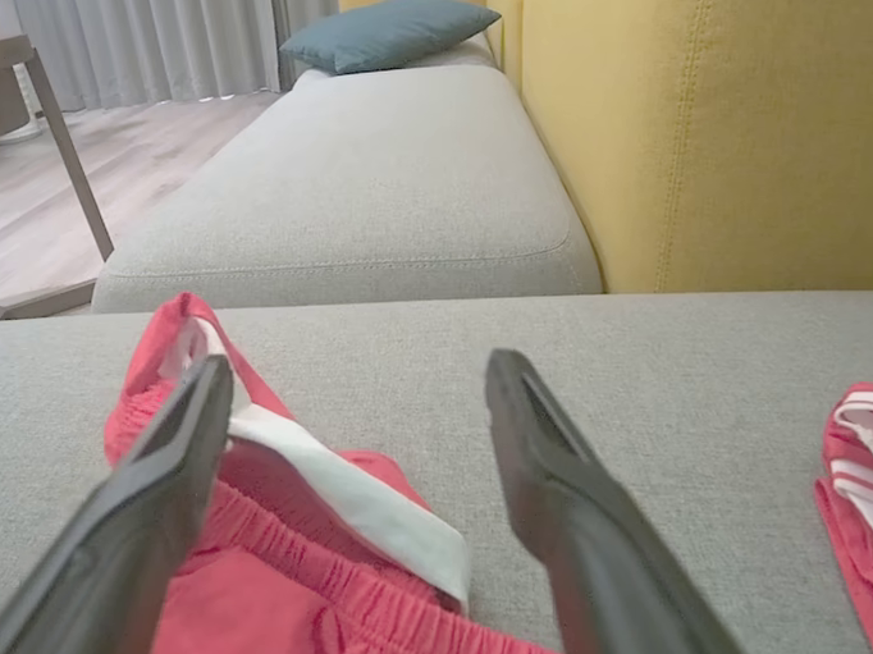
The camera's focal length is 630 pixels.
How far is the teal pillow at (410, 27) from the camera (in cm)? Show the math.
Actual size ≈ 51.2 cm
Edge pixels: (299, 60), (481, 7)
Size in pixels = √((481 - 299)² + (60 - 7)²) = 190 px
Depth = focal length · actual size / size in pixels = 630 · 51.2 / 190 = 169.8 cm
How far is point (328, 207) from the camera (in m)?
0.716
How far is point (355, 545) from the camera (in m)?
0.206
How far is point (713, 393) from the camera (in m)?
0.329
